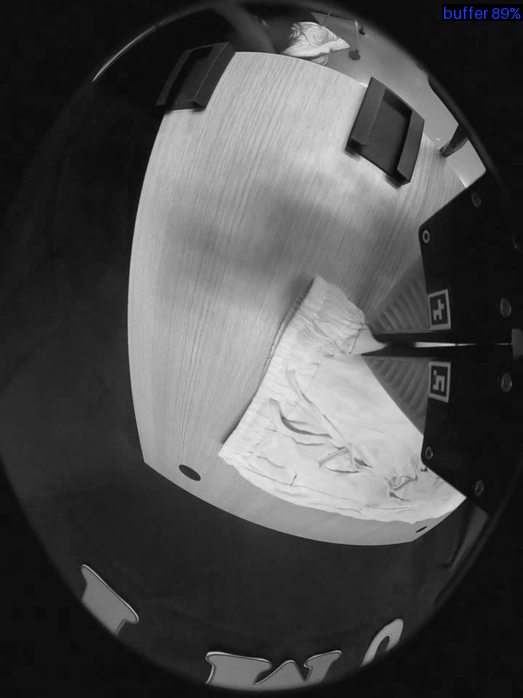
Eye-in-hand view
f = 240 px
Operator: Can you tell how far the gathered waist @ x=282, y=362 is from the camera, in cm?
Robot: The depth is 20.1 cm.
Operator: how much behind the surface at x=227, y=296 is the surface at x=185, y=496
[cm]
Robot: by 25.2 cm
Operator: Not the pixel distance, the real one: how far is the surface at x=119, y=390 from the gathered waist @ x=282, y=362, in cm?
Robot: About 54.3 cm, straight-line.
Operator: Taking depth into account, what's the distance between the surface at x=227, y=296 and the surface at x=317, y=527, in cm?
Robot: Just about 52.1 cm.
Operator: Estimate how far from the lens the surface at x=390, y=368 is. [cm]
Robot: 10.6 cm, roughly.
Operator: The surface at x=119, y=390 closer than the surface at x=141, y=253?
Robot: no
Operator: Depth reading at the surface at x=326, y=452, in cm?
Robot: It's 24.6 cm away.
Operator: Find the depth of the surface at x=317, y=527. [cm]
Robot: 40.0 cm, roughly.
